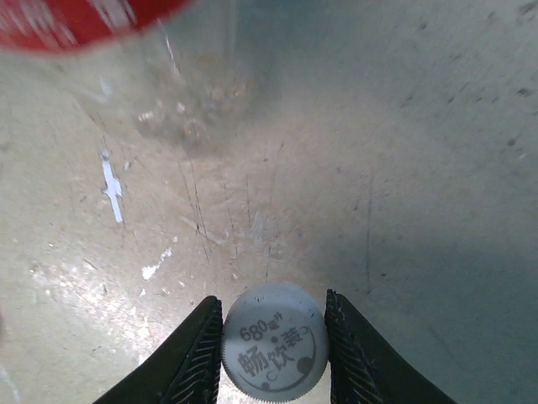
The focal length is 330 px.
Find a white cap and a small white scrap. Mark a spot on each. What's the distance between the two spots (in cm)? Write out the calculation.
White cap: pixel (275, 340), depth ~ 9.1 cm
Small white scrap: pixel (113, 191), depth ~ 16.5 cm
Gap in the image plane ~ 9.1 cm
Depth gap = 16.5 - 9.1 = 7.4 cm
Total distance = sqrt(gap in the image plane**2 + depth gap**2) = sqrt(9.1**2 + 7.4**2) = 11.7 cm
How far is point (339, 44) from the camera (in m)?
0.172
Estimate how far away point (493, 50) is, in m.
0.171
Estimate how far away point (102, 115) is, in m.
0.170
